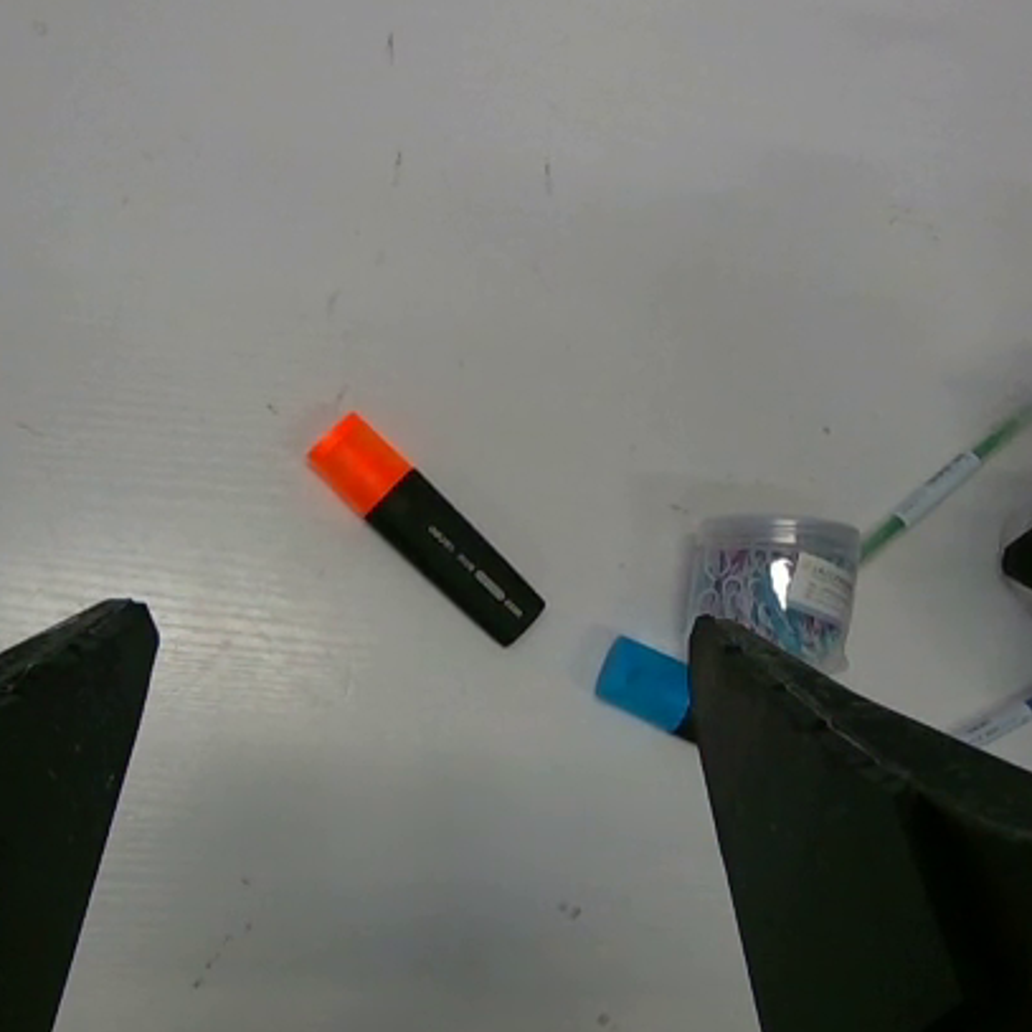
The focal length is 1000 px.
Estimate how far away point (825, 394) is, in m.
0.422
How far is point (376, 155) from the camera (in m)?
0.408
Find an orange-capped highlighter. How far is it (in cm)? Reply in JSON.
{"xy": [422, 528], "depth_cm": 36.6}
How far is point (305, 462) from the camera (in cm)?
37.8
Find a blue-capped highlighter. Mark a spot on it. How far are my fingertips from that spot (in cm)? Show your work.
Where the fingertips would meet: at (413, 633), depth ≈ 14.9 cm
Blue-capped highlighter: at (642, 680), depth ≈ 36.9 cm
Forward = object depth − fingertip depth = 36.9 − 14.9 = 22.0 cm
Right of the fingertips ≈ 7.6 cm
Down from the fingertips ≈ 4.2 cm
Total distance = √(forward² + right² + down²) = √(22.0² + 7.6² + 4.2²) = 23.7 cm
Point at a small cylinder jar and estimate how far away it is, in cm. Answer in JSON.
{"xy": [772, 584], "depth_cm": 35.1}
